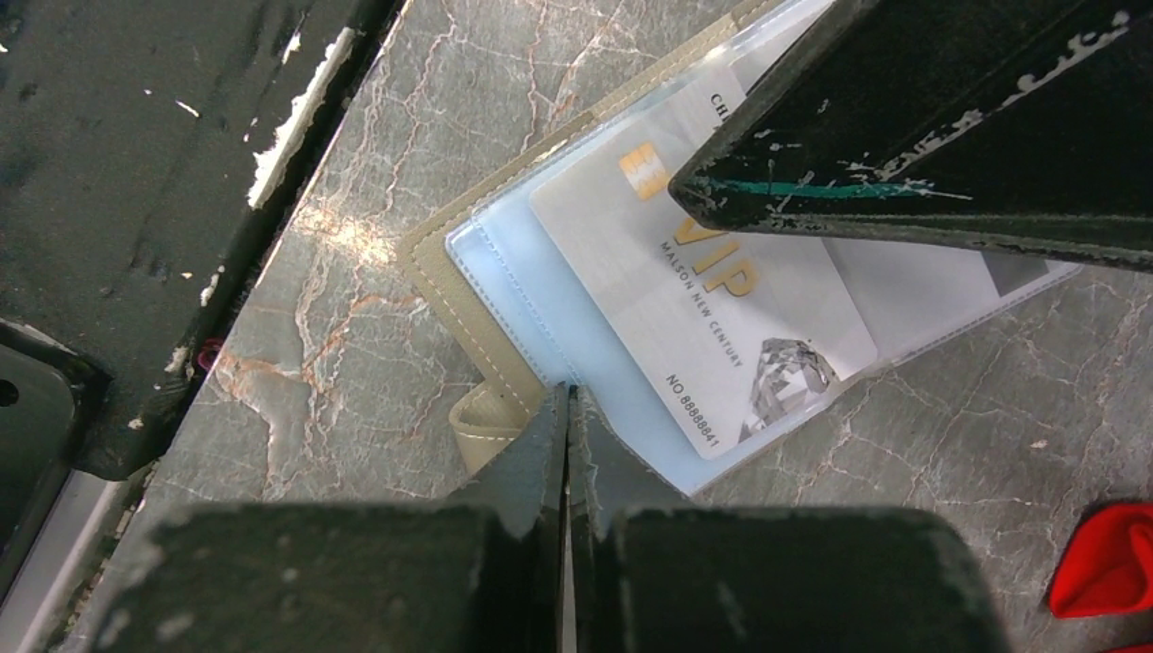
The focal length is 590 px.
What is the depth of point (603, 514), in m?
0.070
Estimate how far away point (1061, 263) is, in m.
0.154
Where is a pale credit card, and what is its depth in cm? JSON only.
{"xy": [726, 305], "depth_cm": 14.7}
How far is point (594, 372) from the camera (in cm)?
15.1
